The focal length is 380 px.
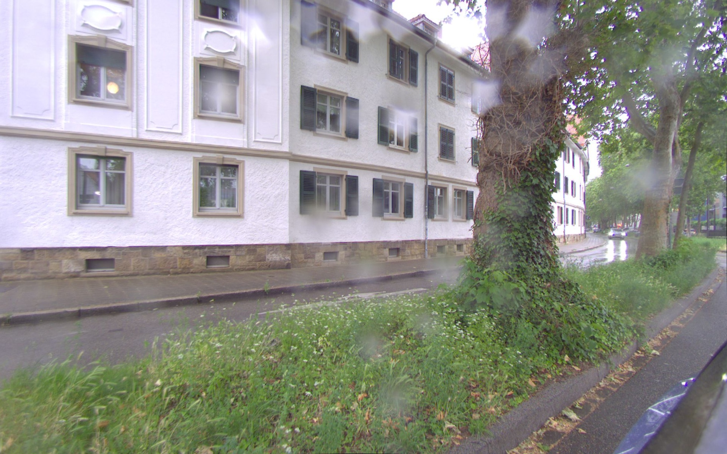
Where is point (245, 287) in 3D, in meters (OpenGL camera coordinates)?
(-2.76, -1.53, -9.22)

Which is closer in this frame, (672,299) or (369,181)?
(672,299)

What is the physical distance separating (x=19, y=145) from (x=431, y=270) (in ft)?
41.3

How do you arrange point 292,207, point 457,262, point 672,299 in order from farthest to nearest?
point 292,207 → point 672,299 → point 457,262

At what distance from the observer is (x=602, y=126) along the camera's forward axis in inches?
756

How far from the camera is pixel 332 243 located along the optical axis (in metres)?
14.1

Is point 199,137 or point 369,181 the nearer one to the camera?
point 199,137

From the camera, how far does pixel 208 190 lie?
12315 millimetres

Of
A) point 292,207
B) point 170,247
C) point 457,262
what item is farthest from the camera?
point 292,207

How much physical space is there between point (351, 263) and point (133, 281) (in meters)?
7.23

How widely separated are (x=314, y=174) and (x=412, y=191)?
17.1 ft

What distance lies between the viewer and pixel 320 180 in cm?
1458

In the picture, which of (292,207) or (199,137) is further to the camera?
(292,207)

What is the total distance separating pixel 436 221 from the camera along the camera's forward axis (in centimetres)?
1839

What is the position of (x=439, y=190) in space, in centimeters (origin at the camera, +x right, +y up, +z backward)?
(402, 154, -1883)

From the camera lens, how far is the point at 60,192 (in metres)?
10.3

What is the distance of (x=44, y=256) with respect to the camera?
1003cm

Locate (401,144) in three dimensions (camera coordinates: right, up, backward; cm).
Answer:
(196, 340, -1707)

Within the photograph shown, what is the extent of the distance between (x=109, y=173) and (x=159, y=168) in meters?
1.46

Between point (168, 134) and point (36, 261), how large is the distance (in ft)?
15.5

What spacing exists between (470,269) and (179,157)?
32.8 ft

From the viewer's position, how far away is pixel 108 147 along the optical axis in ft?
35.1

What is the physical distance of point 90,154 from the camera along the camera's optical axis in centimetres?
1063
